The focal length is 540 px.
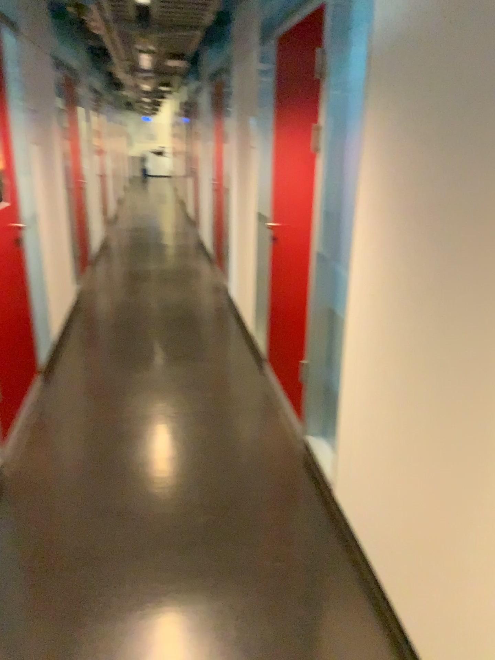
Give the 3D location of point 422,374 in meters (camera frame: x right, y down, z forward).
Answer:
(0.52, 0.15, 1.59)

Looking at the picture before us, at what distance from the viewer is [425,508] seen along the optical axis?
160cm

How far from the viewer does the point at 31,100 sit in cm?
337

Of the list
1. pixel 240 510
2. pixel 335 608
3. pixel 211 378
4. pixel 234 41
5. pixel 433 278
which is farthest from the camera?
pixel 234 41

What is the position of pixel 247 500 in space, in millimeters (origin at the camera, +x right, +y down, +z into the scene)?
(5, 809, 2480)

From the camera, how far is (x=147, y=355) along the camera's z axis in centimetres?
410

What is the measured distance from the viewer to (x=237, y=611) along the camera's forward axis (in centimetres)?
188

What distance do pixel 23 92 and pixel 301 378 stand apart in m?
2.27

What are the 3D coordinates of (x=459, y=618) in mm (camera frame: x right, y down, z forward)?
(562, 784, 1439)

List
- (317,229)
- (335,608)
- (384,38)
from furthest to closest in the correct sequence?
1. (317,229)
2. (335,608)
3. (384,38)

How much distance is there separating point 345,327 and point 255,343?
2.15 m

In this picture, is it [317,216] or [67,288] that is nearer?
[317,216]

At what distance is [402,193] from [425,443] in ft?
2.49

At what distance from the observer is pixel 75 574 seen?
6.68 ft

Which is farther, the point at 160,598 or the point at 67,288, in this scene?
the point at 67,288

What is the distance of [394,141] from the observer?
1.72m

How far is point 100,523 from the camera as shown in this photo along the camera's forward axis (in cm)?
231

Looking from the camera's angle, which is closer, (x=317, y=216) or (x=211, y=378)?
(x=317, y=216)

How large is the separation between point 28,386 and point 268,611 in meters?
1.85

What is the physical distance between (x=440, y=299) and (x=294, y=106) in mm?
1980

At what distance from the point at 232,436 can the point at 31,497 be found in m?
1.07

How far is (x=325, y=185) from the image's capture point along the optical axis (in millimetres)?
2473

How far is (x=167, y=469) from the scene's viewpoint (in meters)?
2.71
